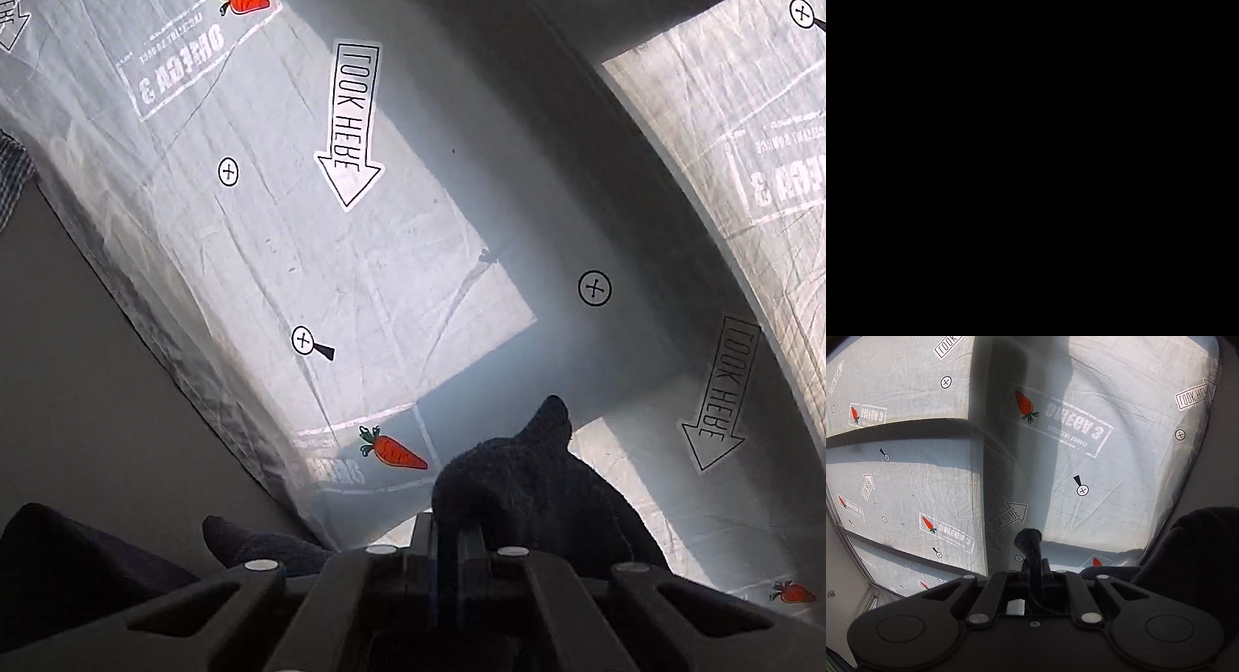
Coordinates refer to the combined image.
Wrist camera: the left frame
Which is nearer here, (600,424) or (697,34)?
(697,34)

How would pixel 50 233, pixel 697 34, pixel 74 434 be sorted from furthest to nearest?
pixel 50 233, pixel 74 434, pixel 697 34

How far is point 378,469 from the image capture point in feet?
1.82

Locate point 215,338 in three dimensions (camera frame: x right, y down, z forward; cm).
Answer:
(-22.1, -0.1, 58.8)

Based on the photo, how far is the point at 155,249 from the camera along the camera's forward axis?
1.885ft

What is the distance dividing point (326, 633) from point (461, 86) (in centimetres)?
43.1

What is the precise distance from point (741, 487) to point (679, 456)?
0.08 m

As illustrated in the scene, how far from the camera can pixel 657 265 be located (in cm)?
42.2

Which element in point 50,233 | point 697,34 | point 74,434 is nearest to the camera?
point 697,34

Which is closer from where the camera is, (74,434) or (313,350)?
(74,434)

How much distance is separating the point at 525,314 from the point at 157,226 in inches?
16.13

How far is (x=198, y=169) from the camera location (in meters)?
0.52

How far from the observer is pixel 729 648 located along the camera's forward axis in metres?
0.06

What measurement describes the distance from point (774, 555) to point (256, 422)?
597mm

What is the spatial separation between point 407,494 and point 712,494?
1.021 ft

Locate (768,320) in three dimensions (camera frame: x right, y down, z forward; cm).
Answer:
(31.1, -2.2, 41.2)

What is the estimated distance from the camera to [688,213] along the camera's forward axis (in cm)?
40.5

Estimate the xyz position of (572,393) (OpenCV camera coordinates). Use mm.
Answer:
(142, 50, 474)

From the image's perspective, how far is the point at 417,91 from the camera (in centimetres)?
43.0

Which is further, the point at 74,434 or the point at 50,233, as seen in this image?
the point at 50,233

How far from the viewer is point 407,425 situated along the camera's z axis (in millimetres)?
531

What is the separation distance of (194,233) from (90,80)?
237 millimetres

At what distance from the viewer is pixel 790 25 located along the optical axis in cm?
33.7
